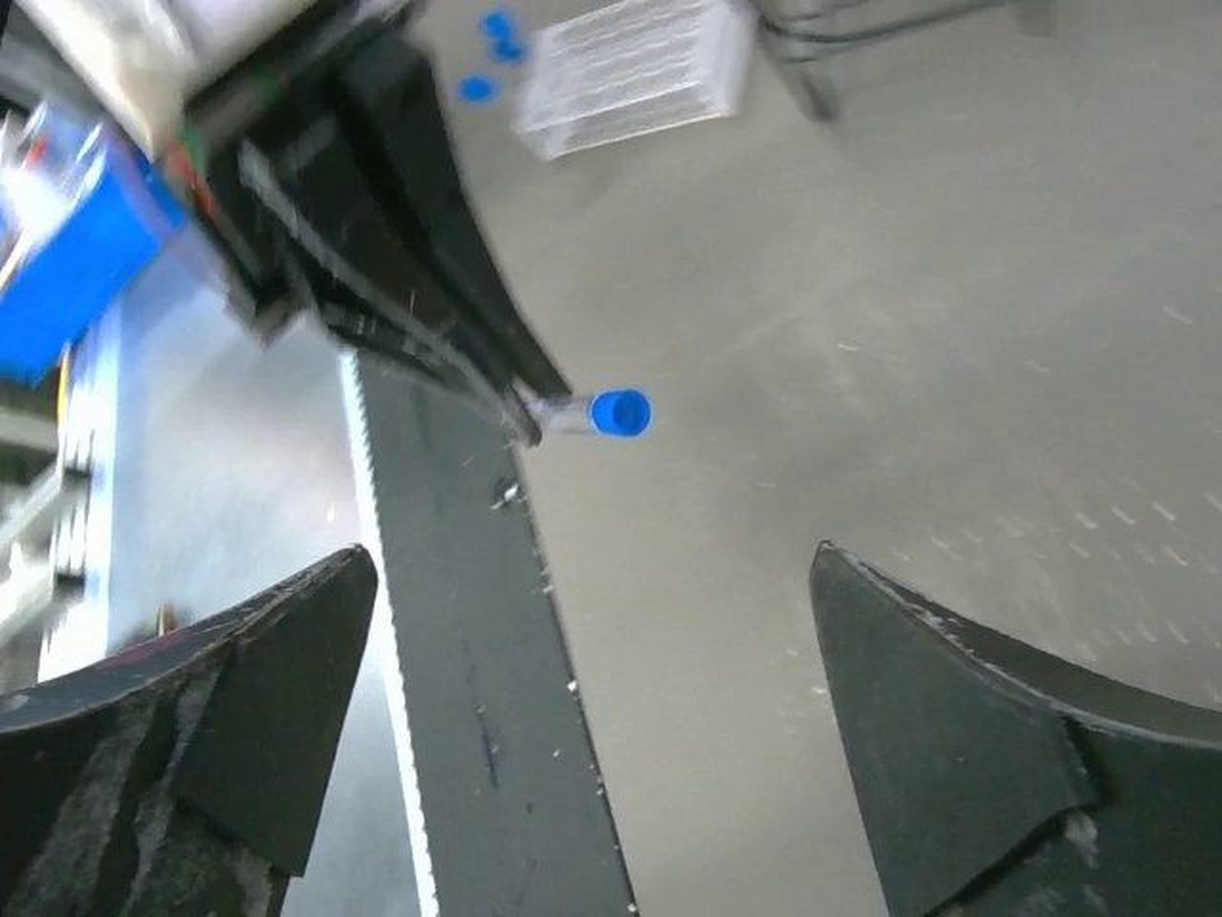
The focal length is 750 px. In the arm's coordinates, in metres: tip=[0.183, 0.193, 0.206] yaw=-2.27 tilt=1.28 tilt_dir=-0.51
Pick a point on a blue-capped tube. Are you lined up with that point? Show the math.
Blue-capped tube: pixel (621, 411)
Going straight down, the gripper lands at: (852, 654)
Error right in the image ≈ -0.013 m
Error up in the image ≈ 0.049 m
Image right, in the arm's axes = (cos(yaw), sin(yaw)) = (cos(-2.27), sin(-2.27)) = (-0.644, -0.765)
Image up, in the arm's axes = (-sin(yaw), cos(yaw)) = (0.765, -0.644)
Move = error right × image right + error up × image up = -0.013 × (-0.644, -0.765) + 0.049 × (0.765, -0.644) = (0.046, -0.022) m
Target = tip + move = (0.183, 0.193) + (0.046, -0.022) = (0.229, 0.171) m
Length of the move = √(0.046² + (-0.022)²) = 0.051 m
Lined up (within 0.02 m)? 0.051 ≥ 0.02, so no
